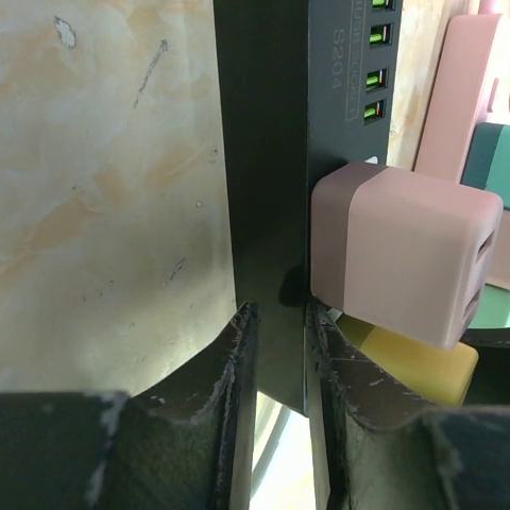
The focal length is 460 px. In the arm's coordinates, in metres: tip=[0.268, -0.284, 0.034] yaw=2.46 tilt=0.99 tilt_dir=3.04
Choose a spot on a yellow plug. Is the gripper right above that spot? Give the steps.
Yellow plug: at (435, 371)
Where the gripper would land: (281, 314)
Error right in the picture ≈ 0.011 m
Error up in the picture ≈ -0.007 m
Picture right, in the arm's axes = (cos(yaw), sin(yaw)) = (cos(2.46), sin(2.46)) = (-0.777, 0.630)
Picture up, in the arm's axes = (-sin(yaw), cos(yaw)) = (-0.630, -0.777)
Move = error right * picture right + error up * picture up = 0.011 * (-0.777, 0.630) + (-0.007) * (-0.630, -0.777) = (-0.004, 0.012) m
New position = tip + move = (0.268, -0.284) + (-0.004, 0.012) = (0.264, -0.272) m
Length of the move = sqrt((-0.004)^2 + 0.012^2) = 0.013 m
Lined up (within 0.02 m)? 0.013 < 0.02, so yes
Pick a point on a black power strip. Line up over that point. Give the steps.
Black power strip: at (306, 52)
Where the gripper would land: (281, 314)
Error right in the picture ≈ -0.007 m, after correcting for the viewing angle (in raw pixels, the point is right of the landing spot)
Error up in the picture ≈ 0.078 m
Picture right, in the arm's axes = (cos(yaw), sin(yaw)) = (cos(2.46), sin(2.46)) = (-0.777, 0.630)
Picture up, in the arm's axes = (-sin(yaw), cos(yaw)) = (-0.630, -0.777)
Move = error right * picture right + error up * picture up = -0.007 * (-0.777, 0.630) + 0.078 * (-0.630, -0.777) = (-0.044, -0.065) m
New position = tip + move = (0.268, -0.284) + (-0.044, -0.065) = (0.224, -0.349) m
Length of the move = sqrt((-0.044)^2 + (-0.065)^2) = 0.078 m
Lined up already (within 0.02 m)? 0.078 >= 0.02, so no
